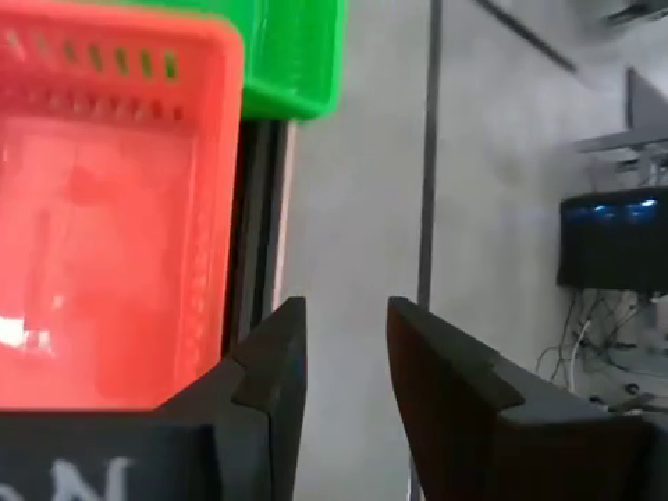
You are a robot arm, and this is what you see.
**Question:** How much does the wrist need to advance for the fingertips to be even with the green basket at pixel (291, 29)? Use a full sentence.
**Answer:** The approach-axis offset between the TCP and the green basket at pixel (291, 29) is 193 millimetres.

**Question:** the askew orange basket at pixel (48, 110) less than 90 millimetres from the end effector fingertips
Answer yes or no.
**Answer:** no

**Question:** Which way is the green basket at pixel (291, 29), left or right of the gripper jaws? Use a full sentence.
**Answer:** Relative to the end effector, the green basket at pixel (291, 29) falls on the left.

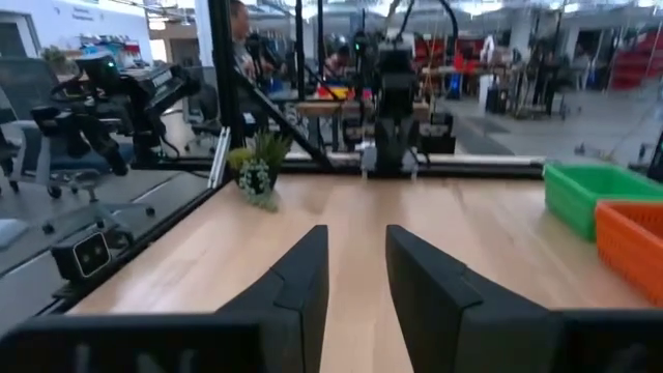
**Question:** How much does the wrist need to advance for the fingertips to be even with the askew orange basket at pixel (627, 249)? Use a full sentence.
**Answer:** The approach-axis offset between the TCP and the askew orange basket is 248 millimetres.

**Question:** Which way is the askew orange basket, left or right of the gripper jaws? Use a full sentence.
**Answer:** Relative to the end effector, the askew orange basket falls on the right.

